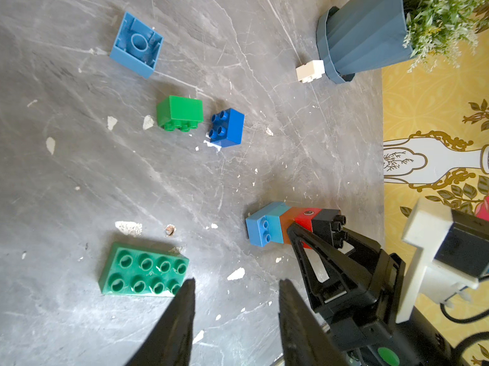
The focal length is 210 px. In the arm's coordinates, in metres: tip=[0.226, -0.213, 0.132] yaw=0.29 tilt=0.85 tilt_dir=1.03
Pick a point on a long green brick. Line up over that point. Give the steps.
Long green brick: at (143, 271)
Where the gripper would land: (145, 239)
Error right in the image ≈ -0.006 m
Error up in the image ≈ -0.020 m
Image right, in the arm's axes = (cos(yaw), sin(yaw)) = (cos(0.29), sin(0.29)) = (0.958, 0.286)
Image up, in the arm's axes = (-sin(yaw), cos(yaw)) = (-0.286, 0.958)
Move = error right · image right + error up · image up = -0.006 · (0.958, 0.286) + (-0.020) · (-0.286, 0.958) = (0.000, -0.021) m
Goal = tip + move = (0.226, -0.213) + (0.000, -0.021) = (0.226, -0.234) m
Length of the move = √(0.000² + (-0.021)²) = 0.021 m
Lined up already (within 0.02 m)? 0.021 ≥ 0.02, so no
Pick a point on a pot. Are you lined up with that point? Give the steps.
Pot: at (362, 38)
Where the gripper would land: (145, 239)
Error right in the image ≈ 0.312 m
Error up in the image ≈ 0.271 m
Image right, in the arm's axes = (cos(yaw), sin(yaw)) = (cos(0.29), sin(0.29)) = (0.958, 0.286)
Image up, in the arm's axes = (-sin(yaw), cos(yaw)) = (-0.286, 0.958)
Move = error right · image right + error up · image up = 0.312 · (0.958, 0.286) + 0.271 · (-0.286, 0.958) = (0.221, 0.349) m
Goal = tip + move = (0.226, -0.213) + (0.221, 0.349) = (0.447, 0.136) m
Length of the move = √(0.221² + 0.349²) = 0.413 m
Lined up (within 0.02 m)? 0.413 ≥ 0.02, so no
